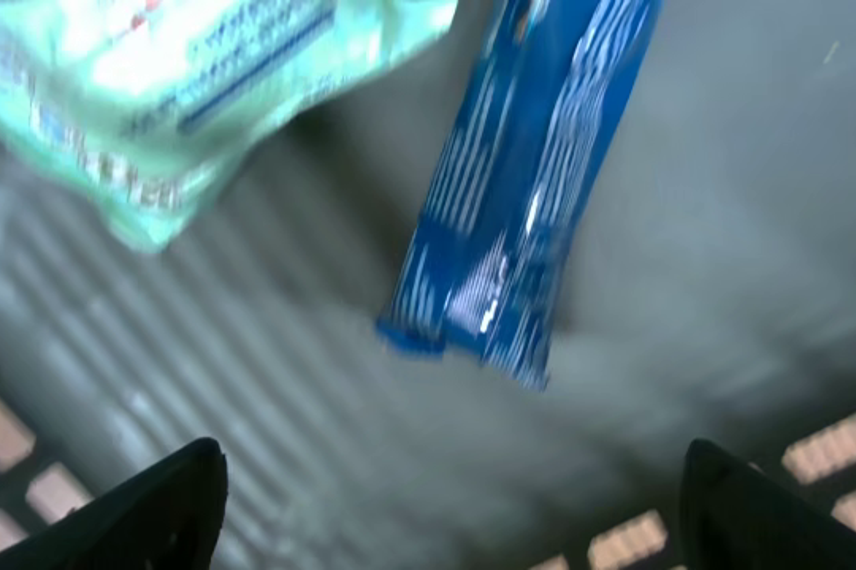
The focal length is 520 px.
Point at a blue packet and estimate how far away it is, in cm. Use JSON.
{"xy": [554, 79], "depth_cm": 13.3}
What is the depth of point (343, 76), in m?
0.139
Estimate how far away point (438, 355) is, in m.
0.189
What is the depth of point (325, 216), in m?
0.178
